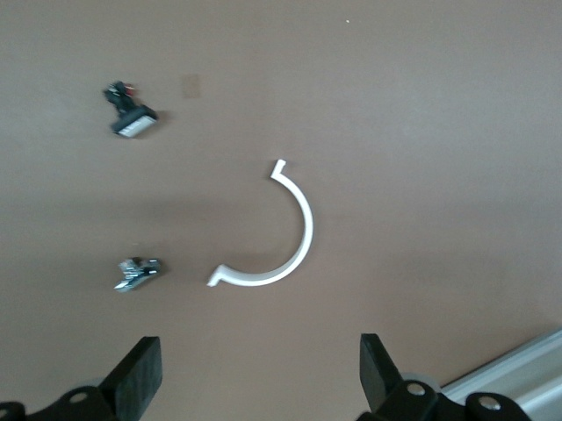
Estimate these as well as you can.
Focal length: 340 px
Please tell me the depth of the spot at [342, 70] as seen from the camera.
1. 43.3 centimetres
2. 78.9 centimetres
1. 43.3 centimetres
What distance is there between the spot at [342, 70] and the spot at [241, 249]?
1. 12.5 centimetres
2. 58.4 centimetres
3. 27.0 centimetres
3. 27.0 centimetres
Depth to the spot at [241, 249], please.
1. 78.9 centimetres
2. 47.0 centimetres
2. 47.0 centimetres
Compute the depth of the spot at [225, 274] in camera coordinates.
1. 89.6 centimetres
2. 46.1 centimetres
2. 46.1 centimetres
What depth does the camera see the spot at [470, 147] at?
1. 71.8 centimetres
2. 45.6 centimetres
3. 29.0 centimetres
2. 45.6 centimetres
